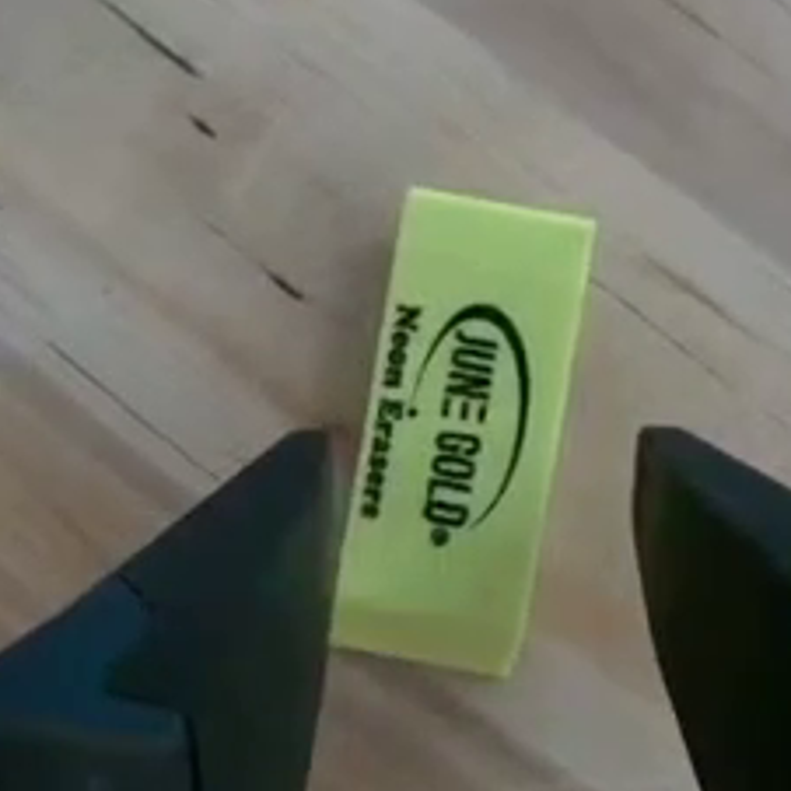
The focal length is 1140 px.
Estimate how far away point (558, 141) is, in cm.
12.2
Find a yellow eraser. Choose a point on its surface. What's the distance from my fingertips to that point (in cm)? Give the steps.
Where the fingertips would meet: pixel (500, 474), depth ≈ 10.9 cm
Yellow eraser: pixel (470, 393), depth ≈ 11.5 cm
Ahead = object depth − fingertip depth = 11.5 − 10.9 = 0.6 cm
Right of the fingertips ≈ -0.2 cm
Down from the fingertips ≈ -0.7 cm
Distance = √(ahead² + right² + down²) = √(0.6² + (-0.2)² + (-0.7)²) = 0.9 cm
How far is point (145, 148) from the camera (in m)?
0.12
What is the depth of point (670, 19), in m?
0.12
